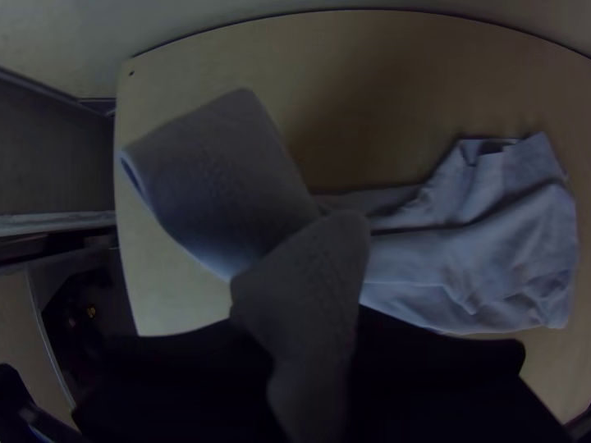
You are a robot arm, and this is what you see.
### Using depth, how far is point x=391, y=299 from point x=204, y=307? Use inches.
7.9

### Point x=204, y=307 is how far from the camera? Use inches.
11.6

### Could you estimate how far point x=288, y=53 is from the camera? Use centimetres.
27.5

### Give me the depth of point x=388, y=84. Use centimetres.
26.7

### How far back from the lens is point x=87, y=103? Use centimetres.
39.4

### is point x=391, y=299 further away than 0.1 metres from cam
yep

